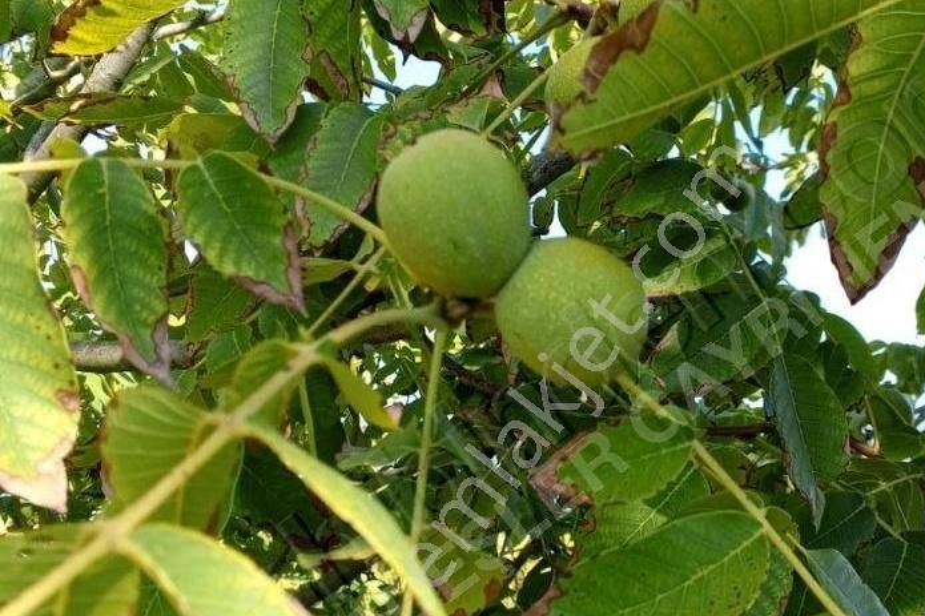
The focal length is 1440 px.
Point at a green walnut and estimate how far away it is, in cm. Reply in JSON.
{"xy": [455, 213], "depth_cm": 42.5}
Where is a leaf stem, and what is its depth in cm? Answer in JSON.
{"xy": [414, 520], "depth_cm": 39.6}
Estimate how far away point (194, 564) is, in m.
0.299
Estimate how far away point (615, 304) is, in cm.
44.1
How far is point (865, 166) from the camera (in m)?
0.459
